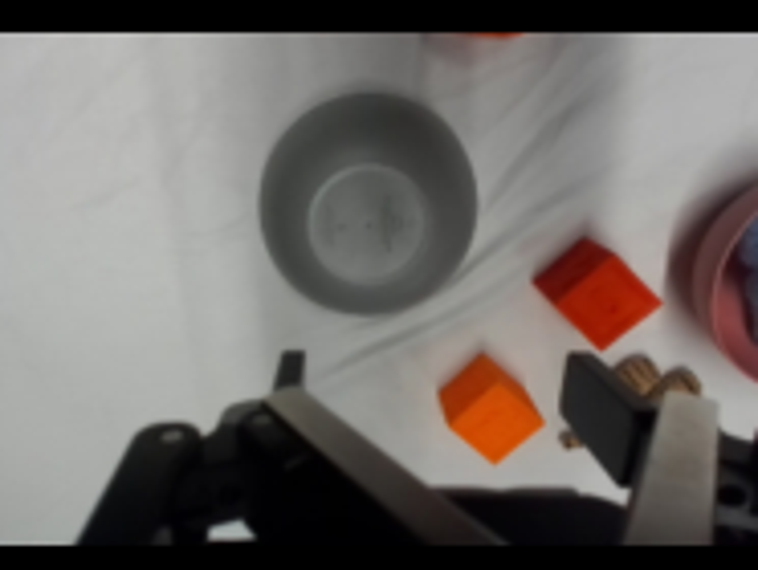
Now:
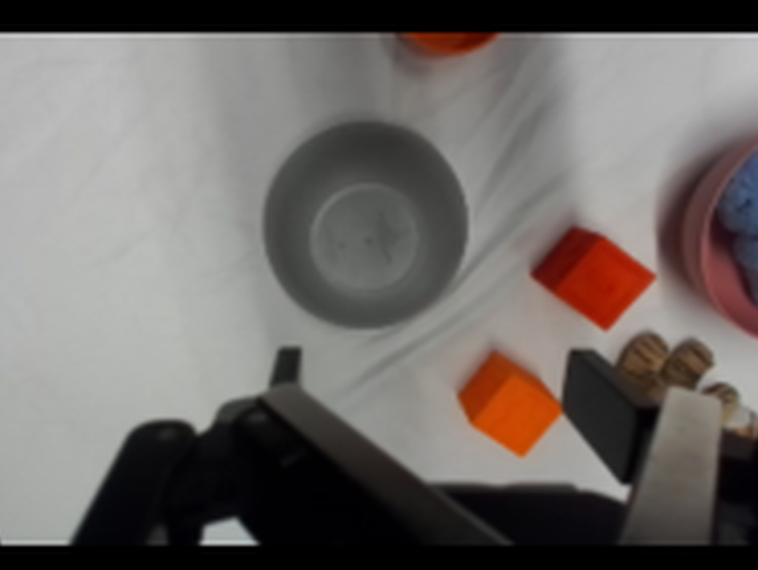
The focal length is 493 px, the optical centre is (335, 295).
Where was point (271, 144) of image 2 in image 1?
[279, 106]
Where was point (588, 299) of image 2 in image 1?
[588, 316]
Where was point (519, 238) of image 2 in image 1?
[526, 242]
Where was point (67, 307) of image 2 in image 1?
[42, 250]
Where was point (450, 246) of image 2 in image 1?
[454, 242]
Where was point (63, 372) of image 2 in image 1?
[32, 318]
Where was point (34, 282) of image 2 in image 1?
[10, 220]
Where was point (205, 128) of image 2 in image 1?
[211, 78]
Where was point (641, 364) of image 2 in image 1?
[629, 388]
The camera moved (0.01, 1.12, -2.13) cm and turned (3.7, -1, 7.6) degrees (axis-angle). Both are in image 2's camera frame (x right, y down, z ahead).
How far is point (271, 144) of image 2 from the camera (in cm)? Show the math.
Match in image 1: (279, 106)
Lens distortion: small
Corrected for the turn = (279, 106) rotated by (-3.7, 1, -7.6) degrees = (267, 150)
Shift in y = 150 - 144 = 6 px, too small to triangulate
Depth ~ 41.2 cm
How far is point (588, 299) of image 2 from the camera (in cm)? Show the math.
Match in image 1: (588, 316)
Lens distortion: small
Corrected for the turn = (588, 316) rotated by (-3.7, 1, -7.6) degrees = (602, 314)
Shift in y = 314 - 299 = 15 px
Pixels from centre = 314 - 295 = 19 px
Depth = (focal length * move down - pixels from centre * move ahead) / shift = (493 * 1.12 - 19 * (-2.13)) / 15 = (552.16 - (-40.47)) / 15 = 592.63 / 15 = 39.5 cm
